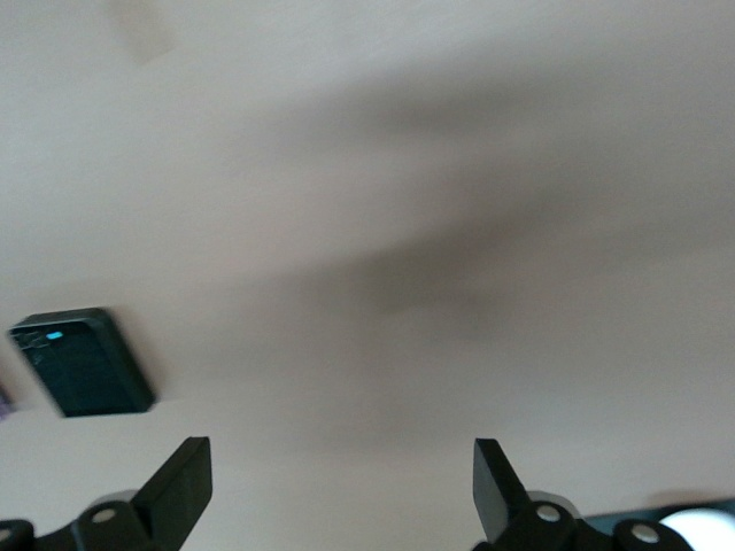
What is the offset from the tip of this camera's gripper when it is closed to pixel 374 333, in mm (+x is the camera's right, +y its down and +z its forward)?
(13, -29, 116)

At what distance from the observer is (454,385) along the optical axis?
0.960 feet

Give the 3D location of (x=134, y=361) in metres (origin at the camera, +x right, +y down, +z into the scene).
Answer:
(-0.168, 0.057, 0.315)

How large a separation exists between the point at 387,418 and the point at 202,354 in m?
0.137

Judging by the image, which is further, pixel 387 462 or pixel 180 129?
pixel 387 462

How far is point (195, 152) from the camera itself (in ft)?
0.779

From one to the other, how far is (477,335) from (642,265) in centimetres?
9.8

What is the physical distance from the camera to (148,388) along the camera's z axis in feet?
1.075

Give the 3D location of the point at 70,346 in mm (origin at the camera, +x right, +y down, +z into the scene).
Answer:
(-204, 45, 299)

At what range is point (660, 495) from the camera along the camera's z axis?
318mm

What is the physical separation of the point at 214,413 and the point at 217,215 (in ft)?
0.535

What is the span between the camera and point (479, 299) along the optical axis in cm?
25.9

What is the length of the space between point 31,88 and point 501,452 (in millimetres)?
283

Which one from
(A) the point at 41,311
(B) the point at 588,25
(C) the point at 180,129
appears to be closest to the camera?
(B) the point at 588,25

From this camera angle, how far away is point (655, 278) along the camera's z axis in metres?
0.240

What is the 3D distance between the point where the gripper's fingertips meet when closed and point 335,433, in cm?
17.2

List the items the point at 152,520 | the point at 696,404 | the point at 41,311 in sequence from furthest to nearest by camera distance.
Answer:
the point at 41,311 > the point at 696,404 > the point at 152,520

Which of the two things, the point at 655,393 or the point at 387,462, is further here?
the point at 387,462

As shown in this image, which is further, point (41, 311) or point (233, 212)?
point (41, 311)

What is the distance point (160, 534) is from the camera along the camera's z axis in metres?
0.114

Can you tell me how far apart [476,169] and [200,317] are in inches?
7.70

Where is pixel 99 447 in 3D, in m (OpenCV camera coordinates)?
(-0.230, 0.141, 0.373)

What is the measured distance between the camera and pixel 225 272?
27.2cm

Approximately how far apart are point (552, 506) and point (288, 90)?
0.202 meters

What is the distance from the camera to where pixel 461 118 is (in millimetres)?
213

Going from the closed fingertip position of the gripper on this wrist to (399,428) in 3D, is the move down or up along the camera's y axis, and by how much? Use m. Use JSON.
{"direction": "down", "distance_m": 0.044}

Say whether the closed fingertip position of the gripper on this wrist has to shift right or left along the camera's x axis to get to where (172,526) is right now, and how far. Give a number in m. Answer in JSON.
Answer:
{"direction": "left", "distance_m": 0.045}
